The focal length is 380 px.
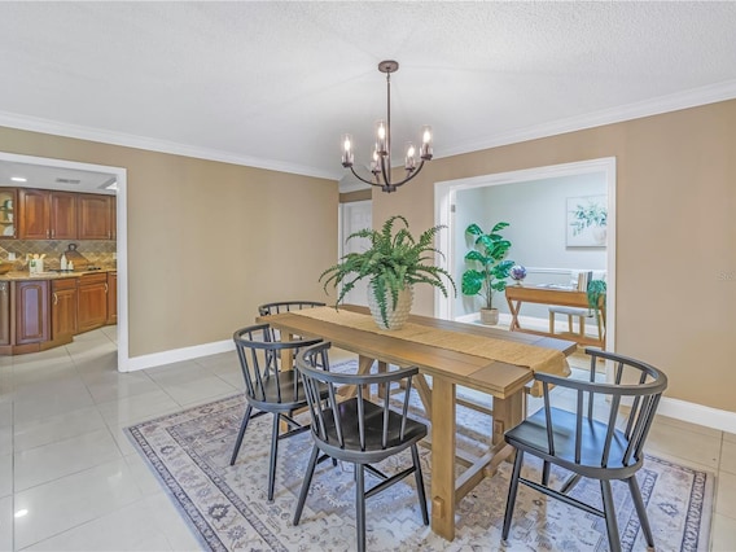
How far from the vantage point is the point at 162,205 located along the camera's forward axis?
393cm

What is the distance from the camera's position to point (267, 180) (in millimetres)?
4804

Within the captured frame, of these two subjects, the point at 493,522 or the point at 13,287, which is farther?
the point at 13,287

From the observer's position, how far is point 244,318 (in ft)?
15.3

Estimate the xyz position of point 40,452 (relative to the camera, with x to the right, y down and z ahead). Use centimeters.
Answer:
(-202, 109, 224)

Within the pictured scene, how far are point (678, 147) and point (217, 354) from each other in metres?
4.71

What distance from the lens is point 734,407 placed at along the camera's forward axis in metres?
2.75

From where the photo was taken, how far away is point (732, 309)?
8.98 ft

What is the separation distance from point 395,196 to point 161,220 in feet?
8.99

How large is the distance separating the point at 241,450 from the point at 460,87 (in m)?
2.84

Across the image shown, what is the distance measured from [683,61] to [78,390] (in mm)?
5076

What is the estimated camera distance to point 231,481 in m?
2.02

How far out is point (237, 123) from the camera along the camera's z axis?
3.34 meters

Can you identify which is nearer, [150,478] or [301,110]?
[150,478]

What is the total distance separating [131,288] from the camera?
3.74 m

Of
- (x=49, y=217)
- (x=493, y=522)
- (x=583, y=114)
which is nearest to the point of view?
(x=493, y=522)

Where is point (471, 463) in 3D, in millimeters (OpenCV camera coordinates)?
(553, 1013, 2077)

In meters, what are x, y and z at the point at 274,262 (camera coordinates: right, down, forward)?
(-1.25, -0.18, 4.95)

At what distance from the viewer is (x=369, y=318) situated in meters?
2.77

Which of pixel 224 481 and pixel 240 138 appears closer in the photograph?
pixel 224 481

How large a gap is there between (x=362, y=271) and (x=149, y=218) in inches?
112

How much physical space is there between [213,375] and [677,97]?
447 centimetres

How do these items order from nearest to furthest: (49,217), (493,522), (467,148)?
(493,522) < (467,148) < (49,217)
